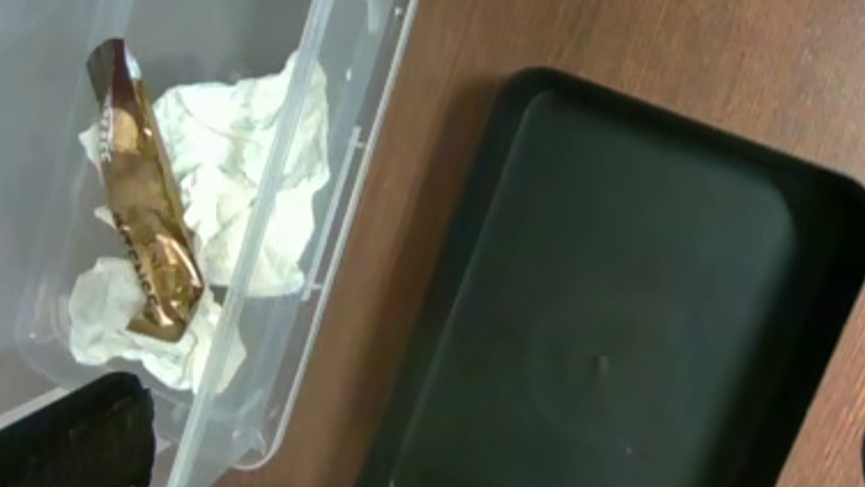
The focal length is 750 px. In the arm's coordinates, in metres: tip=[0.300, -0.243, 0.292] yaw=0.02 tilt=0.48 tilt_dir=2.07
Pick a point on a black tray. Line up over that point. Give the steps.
Black tray: at (656, 258)
Going straight down, the gripper lands at: (640, 205)
Error right in the image ≈ 0.008 m
Error up in the image ≈ -0.027 m
Image right, in the arm's axes = (cos(yaw), sin(yaw)) = (cos(0.02), sin(0.02)) = (1.000, 0.020)
Image up, in the arm's axes = (-sin(yaw), cos(yaw)) = (-0.020, 1.000)
Move = error right × image right + error up × image up = 0.008 × (1.000, 0.020) + (-0.027) × (-0.020, 1.000) = (0.009, -0.027) m
Goal = tip + move = (0.300, -0.243) + (0.009, -0.027) = (0.309, -0.270) m
Length of the move = √(0.009² + (-0.027)²) = 0.028 m
Lined up already (within 0.02 m)? 0.028 ≥ 0.02, so no
